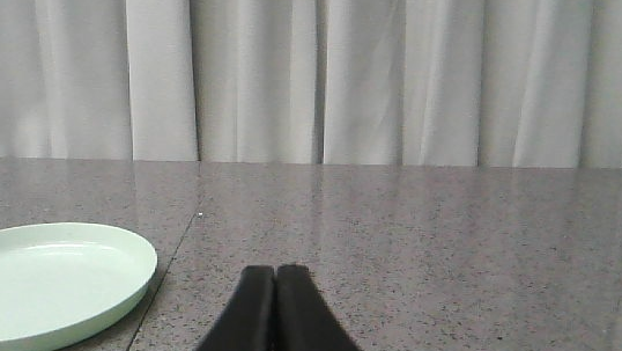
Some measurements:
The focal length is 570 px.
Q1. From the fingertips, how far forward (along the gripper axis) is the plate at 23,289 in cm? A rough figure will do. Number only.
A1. 27

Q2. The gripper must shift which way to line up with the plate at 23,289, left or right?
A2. left

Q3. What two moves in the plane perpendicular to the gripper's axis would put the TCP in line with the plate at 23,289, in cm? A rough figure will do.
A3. left by 19, down by 17

